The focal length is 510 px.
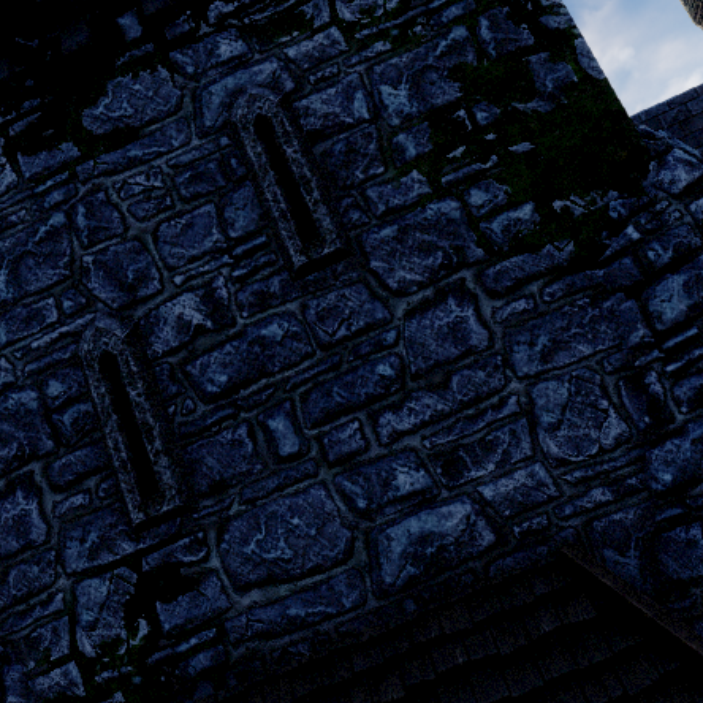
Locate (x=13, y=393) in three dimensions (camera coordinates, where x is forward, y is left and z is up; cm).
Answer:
(551, 344, -43)

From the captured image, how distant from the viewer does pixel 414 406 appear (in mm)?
4727

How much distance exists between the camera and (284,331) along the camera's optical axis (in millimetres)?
5059

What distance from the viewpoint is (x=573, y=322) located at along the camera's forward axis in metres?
4.55

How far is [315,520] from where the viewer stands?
15.6 feet

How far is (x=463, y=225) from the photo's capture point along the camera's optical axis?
486 cm

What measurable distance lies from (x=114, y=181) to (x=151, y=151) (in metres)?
0.51

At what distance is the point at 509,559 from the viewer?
14.4ft

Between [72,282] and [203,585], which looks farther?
[72,282]

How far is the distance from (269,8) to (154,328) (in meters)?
3.70

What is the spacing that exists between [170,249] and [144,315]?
733mm

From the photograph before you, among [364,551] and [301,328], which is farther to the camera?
[301,328]

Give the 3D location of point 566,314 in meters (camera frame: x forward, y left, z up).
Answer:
(4.57, -2.01, 0.35)

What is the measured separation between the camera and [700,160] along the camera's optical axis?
4.72 metres

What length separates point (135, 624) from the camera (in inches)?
195

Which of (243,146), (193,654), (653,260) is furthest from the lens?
(243,146)

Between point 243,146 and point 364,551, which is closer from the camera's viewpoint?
point 364,551

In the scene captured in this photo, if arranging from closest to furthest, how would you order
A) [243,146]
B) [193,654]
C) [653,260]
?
1. [653,260]
2. [193,654]
3. [243,146]

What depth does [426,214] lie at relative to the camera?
16.2ft

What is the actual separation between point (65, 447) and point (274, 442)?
215 centimetres

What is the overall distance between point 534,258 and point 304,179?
2400 millimetres

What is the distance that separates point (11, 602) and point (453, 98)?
6588mm

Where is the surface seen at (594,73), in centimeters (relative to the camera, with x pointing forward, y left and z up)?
(488, -247, 281)
